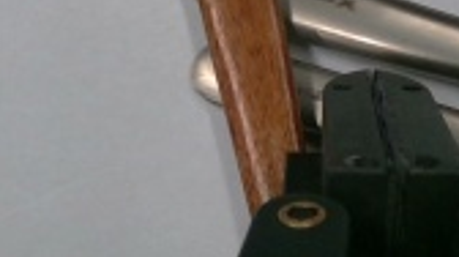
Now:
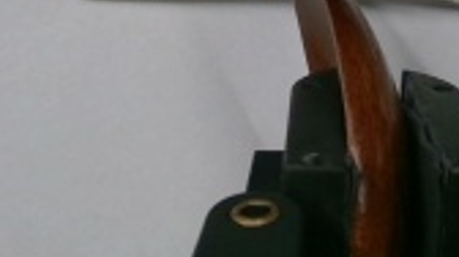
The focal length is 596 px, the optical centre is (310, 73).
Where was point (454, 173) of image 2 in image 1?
on the gripper
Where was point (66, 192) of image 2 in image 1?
out of view
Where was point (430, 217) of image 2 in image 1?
on the gripper
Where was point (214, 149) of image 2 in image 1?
out of view
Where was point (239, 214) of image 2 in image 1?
on the gripper
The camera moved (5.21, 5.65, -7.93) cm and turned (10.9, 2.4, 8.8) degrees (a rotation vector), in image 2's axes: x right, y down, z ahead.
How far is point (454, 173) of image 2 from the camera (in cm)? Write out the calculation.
Match in image 1: it moves with the camera, so can't triangulate
Estimated depth ≈ 7.0 cm
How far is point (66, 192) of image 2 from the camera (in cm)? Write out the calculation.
Match in image 1: out of view, so can't triangulate
Estimated depth ≈ 15.9 cm
